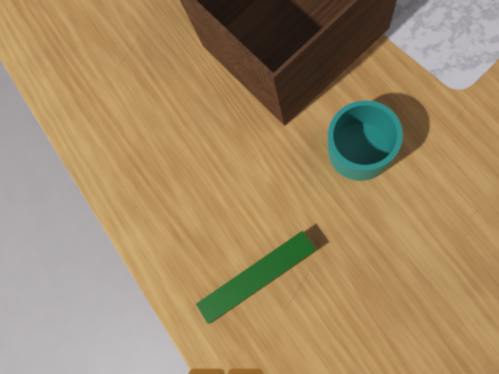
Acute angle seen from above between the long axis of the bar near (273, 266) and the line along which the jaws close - 34°
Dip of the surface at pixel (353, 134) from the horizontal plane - 0°
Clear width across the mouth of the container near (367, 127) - 5.1 centimeters
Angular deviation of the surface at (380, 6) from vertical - 0°
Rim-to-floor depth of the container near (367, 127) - 3.8 centimeters
